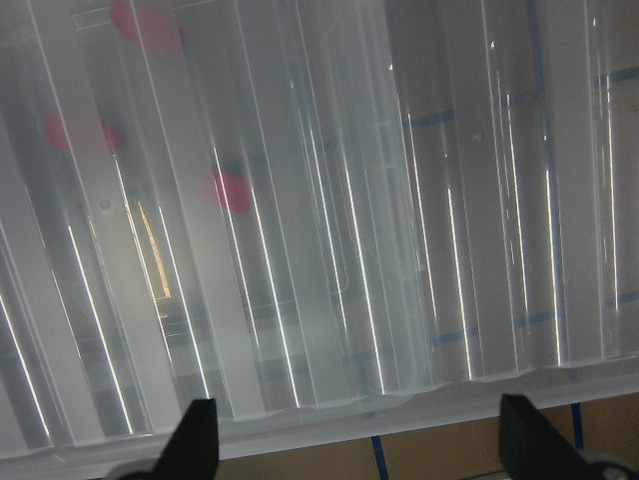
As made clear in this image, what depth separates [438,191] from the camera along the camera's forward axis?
0.316 metres

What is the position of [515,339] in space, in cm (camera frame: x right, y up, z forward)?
(14.0, -7.5, 33.9)

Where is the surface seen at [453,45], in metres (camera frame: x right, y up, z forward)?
(0.082, 0.123, 0.296)

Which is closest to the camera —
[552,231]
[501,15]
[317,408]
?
[501,15]

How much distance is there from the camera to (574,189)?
1.037 feet

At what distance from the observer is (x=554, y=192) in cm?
31.7

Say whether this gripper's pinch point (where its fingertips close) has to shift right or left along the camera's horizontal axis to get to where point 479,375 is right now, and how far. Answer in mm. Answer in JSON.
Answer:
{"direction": "right", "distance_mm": 104}

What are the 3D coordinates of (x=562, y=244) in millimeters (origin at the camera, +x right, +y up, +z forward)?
(167, -5, 325)

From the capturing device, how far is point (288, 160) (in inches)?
12.42

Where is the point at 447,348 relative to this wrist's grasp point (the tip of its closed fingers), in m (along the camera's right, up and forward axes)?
(0.080, -0.023, 0.182)

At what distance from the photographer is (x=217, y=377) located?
350 mm

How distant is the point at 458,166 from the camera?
1.026 feet

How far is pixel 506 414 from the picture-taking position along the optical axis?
140 mm

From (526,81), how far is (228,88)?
0.642ft

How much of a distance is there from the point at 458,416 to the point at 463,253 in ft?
0.398

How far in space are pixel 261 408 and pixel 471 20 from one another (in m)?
0.310

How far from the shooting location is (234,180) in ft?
1.044

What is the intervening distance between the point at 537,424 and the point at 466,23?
0.832ft

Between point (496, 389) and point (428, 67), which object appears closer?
point (428, 67)

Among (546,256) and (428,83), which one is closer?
(428,83)

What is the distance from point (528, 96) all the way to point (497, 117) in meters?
0.024

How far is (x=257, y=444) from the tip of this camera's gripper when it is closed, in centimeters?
22.7

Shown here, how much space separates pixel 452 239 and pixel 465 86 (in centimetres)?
10.2

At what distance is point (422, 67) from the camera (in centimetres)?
30.0

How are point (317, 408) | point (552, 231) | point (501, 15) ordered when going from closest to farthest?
1. point (501, 15)
2. point (552, 231)
3. point (317, 408)

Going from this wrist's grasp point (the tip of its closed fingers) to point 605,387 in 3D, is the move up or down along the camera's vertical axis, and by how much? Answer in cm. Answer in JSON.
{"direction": "down", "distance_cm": 5.0}

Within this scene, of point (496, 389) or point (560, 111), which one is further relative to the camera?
point (496, 389)
